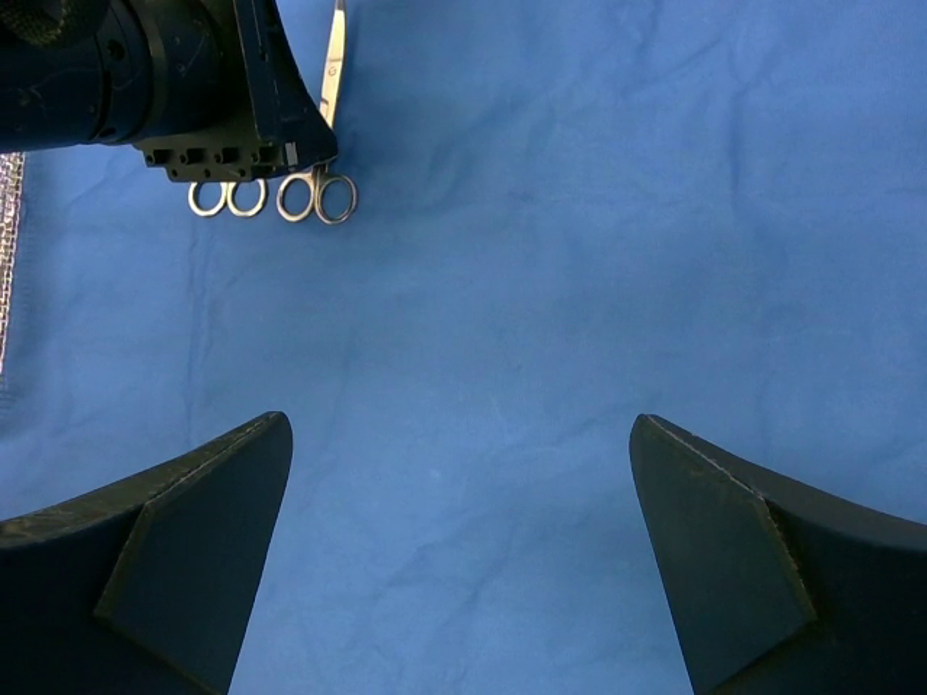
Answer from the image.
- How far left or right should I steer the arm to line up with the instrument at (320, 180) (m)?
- Left 0.079 metres.
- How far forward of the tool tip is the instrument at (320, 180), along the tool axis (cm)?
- Approximately 20.7 centimetres.
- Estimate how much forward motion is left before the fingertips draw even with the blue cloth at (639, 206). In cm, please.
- Approximately 16.0 centimetres.
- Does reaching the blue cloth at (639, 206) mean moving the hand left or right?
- Right.
